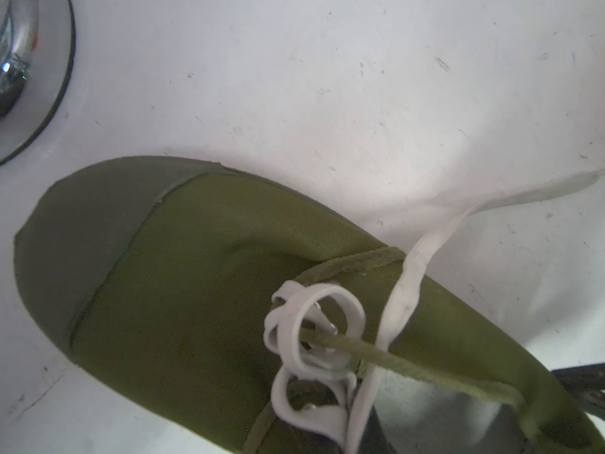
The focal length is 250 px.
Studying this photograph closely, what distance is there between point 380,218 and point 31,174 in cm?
18.9

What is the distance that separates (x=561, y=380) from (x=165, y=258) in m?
0.206

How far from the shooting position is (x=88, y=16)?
0.154 metres

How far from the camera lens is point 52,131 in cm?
15.0

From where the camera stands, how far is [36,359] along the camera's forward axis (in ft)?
0.470

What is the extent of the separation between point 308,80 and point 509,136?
0.129 meters

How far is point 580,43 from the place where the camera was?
154 mm

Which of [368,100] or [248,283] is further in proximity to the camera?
[368,100]

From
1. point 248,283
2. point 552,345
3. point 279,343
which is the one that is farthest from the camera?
point 552,345

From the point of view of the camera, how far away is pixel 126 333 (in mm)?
121

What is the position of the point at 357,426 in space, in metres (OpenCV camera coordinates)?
(0.015, 0.051, 0.066)

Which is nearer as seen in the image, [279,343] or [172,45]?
[279,343]

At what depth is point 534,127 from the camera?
15.1cm

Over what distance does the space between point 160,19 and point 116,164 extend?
3.16 inches

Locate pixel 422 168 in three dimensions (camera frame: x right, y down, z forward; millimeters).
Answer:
(74, -33, 150)

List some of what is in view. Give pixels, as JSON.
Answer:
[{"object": "loose white lace", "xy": [401, 298]}]

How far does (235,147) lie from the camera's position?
15.0 centimetres

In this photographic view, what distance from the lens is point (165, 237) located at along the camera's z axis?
0.124m
